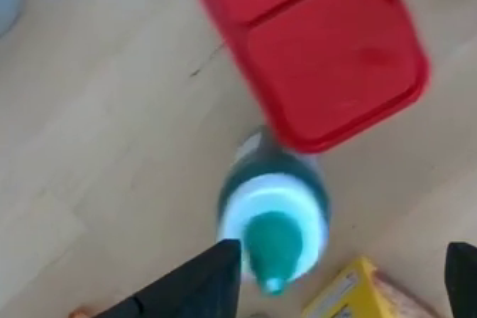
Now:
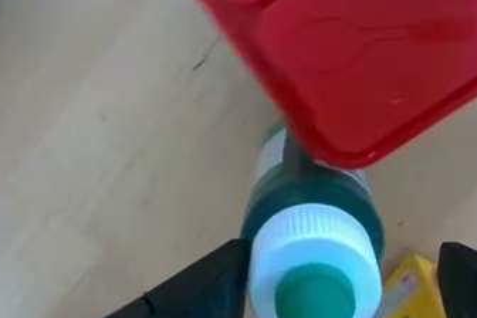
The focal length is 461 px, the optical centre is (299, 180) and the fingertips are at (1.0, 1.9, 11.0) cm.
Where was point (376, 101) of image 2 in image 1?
[331, 103]
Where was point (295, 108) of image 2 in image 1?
[271, 103]
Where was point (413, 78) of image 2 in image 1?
[360, 89]
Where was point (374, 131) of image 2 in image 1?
[329, 124]
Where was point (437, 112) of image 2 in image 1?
[376, 116]
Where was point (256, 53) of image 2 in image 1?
[245, 58]
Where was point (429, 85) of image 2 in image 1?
[370, 95]
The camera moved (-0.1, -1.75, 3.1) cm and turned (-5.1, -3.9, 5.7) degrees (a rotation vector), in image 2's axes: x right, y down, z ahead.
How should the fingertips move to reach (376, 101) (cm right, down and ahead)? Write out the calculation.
In image 1: (331, 103)
Lens distortion: small
With the camera's turn undone = (331, 103) rotated by (5.1, 3.9, -5.7) degrees = (354, 55)
Parallax in y = 55 − 101 = -46 px
Pixels from centre = 55 − 180 = -125 px
Depth = (focal length × move down − pixels from centre × move ahead) ÷ parallax = (461 × (-1.75) − (-125) × 3.1) ÷ (-46) = (-806.75 − (-387.5)) ÷ (-46) = -419.25 ÷ (-46) = 9.1 cm
Right of the camera = (x − centre x) × depth ÷ focal length = (376 − 299) × 9.1 ÷ 461 = 1.5 cm
Down from the camera = (y − centre y) × depth ÷ focal length = (101 − 180) × 9.1 ÷ 461 = -1.6 cm
From the fingertips = (right, down, depth) − fingertips = (1.5, -1.6, 9.1) − (1.0, 1.9, 11.0) = (0.5, -3.5, -1.9) cm
Is that point where the fingertips would close? no
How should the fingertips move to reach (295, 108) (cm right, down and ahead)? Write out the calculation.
In image 1: (271, 103)
Lens distortion: small
With the camera's turn undone = (271, 103) rotated by (5.1, 3.9, -5.7) degrees = (292, 62)
Parallax in y = 62 − 108 = -46 px
Pixels from centre = 62 − 180 = -118 px
Depth = (focal length × move down − pixels from centre × move ahead) ÷ parallax = (461 × (-1.75) − (-118) × 3.1) ÷ (-46) = (-806.75 − (-365.8)) ÷ (-46) = -440.95 ÷ (-46) = 9.6 cm
Right of the camera = (x − centre x) × depth ÷ focal length = (295 − 299) × 9.6 ÷ 461 = -0.1 cm
Down from the camera = (y − centre y) × depth ÷ focal length = (108 − 180) × 9.6 ÷ 461 = -1.5 cm
From the fingertips = (right, down, depth) − fingertips = (-0.1, -1.5, 9.6) − (1.0, 1.9, 11.0) = (-1.1, -3.4, -1.4) cm
Is that point where the fingertips would close? no
